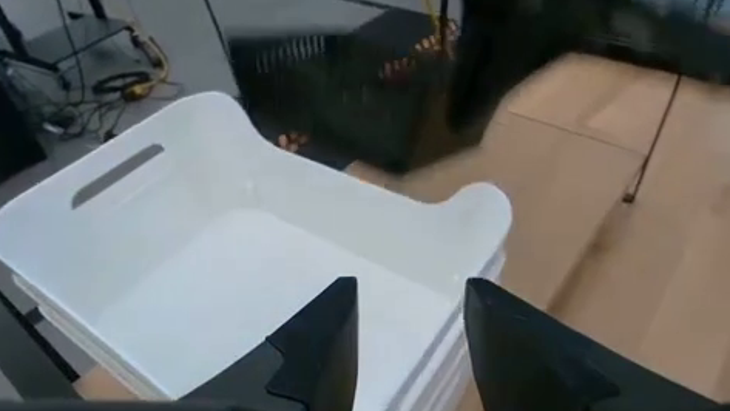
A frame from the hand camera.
Input: How far from the camera would you say the point at x=571, y=175 is (mm)?
Output: About 402 mm.
Input: Looking at this photo, what's the depth of the point at x=47, y=28 (mm)?
Output: About 2925 mm.
Input: Of the point at x=582, y=348 and the point at x=30, y=65, which has the smaller depth?
Output: The point at x=582, y=348.
Input: Is it the point at x=93, y=84 or the point at x=474, y=108 that's closer to the camera?
Output: The point at x=474, y=108.
Input: Find the depth of the point at x=659, y=243. (Unit: mm)
Output: About 393 mm.
